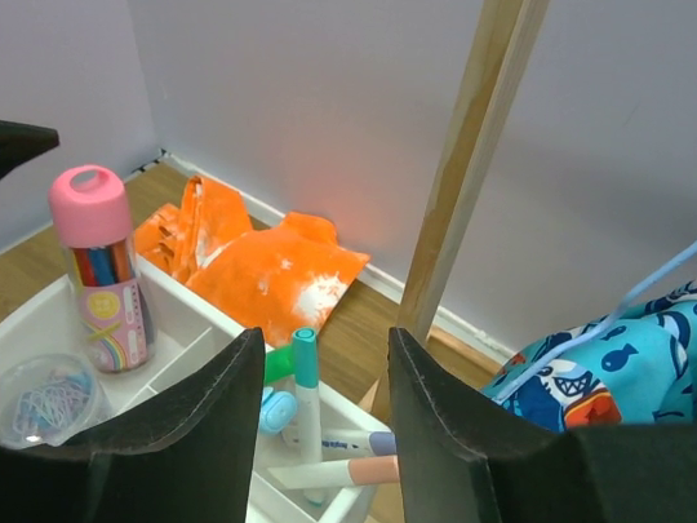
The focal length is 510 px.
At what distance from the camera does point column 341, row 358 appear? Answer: Point column 341, row 358 sits 61.1 centimetres from the camera.
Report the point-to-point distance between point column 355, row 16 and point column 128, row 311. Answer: As the crow flies, point column 355, row 16 to point column 128, row 311 is 38.2 centimetres.
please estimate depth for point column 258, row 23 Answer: In camera coordinates, point column 258, row 23 has a depth of 60.6 centimetres.
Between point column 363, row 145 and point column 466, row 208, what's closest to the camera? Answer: Comparing how far point column 363, row 145 and point column 466, row 208 are from the camera, the nearer is point column 466, row 208.
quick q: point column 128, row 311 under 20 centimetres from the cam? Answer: No
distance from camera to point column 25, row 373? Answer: The distance from the camera to point column 25, row 373 comes out to 29.2 centimetres.
